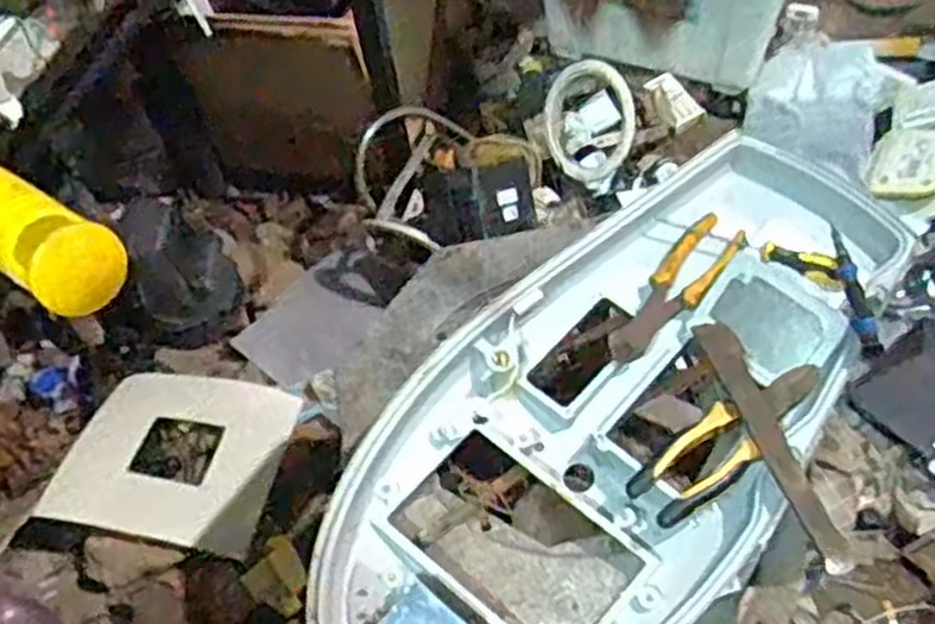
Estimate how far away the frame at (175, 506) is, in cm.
113.7
